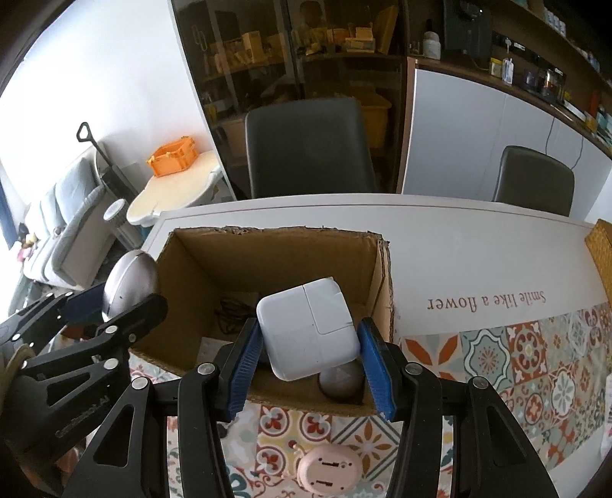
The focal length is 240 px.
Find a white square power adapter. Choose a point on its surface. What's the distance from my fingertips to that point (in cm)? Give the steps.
Where the fingertips would meet: at (311, 329), depth ≈ 12.9 cm
White square power adapter: at (308, 330), depth ≈ 10.5 cm
Forward = object depth − fingertip depth = 10.5 − 12.9 = -2.4 cm
Right of the fingertips ≈ -0.2 cm
Down from the fingertips ≈ -0.6 cm
Distance = √(forward² + right² + down²) = √((-2.4)² + (-0.2)² + (-0.6)²) = 2.5 cm
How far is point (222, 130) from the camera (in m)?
0.911
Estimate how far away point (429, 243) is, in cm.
37.4
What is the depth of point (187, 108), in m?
1.037
